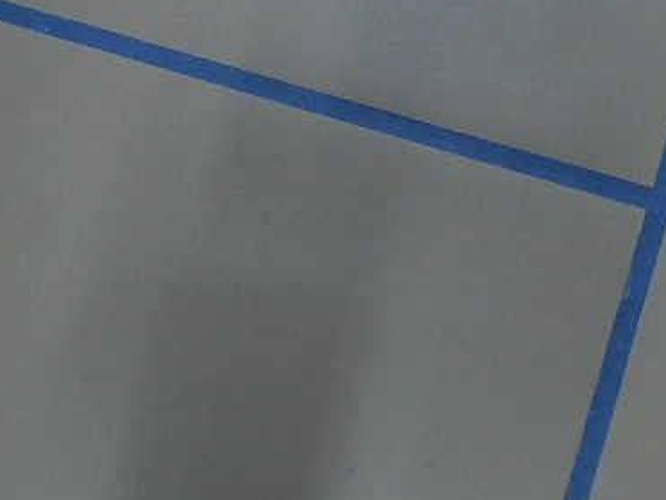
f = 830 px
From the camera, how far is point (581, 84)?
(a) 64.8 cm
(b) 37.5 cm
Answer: (b) 37.5 cm
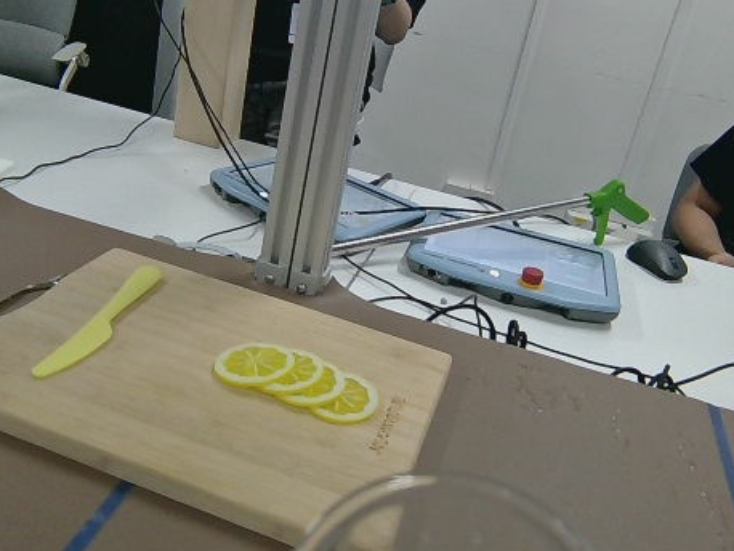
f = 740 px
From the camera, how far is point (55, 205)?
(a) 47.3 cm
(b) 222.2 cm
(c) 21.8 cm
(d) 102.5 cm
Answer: (d) 102.5 cm
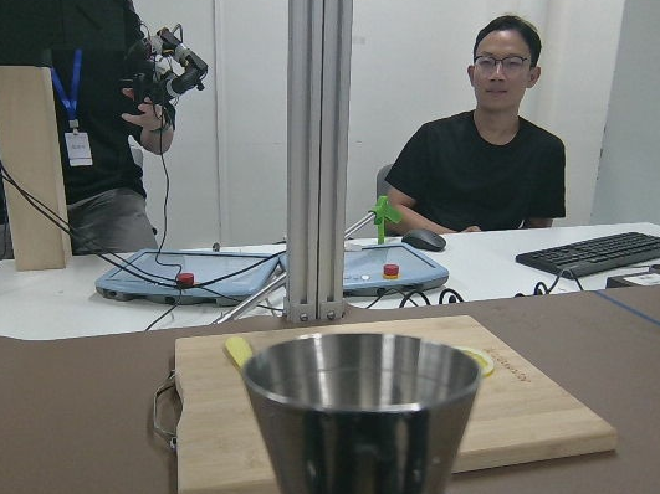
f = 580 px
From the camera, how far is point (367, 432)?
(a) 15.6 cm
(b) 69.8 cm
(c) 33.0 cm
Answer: (a) 15.6 cm
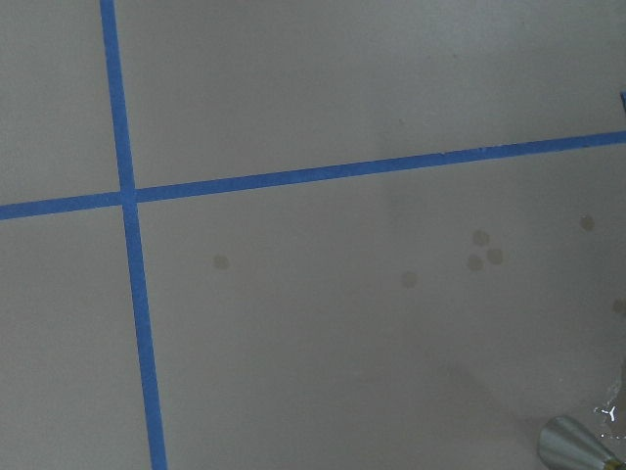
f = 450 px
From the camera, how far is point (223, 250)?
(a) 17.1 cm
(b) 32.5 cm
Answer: (b) 32.5 cm
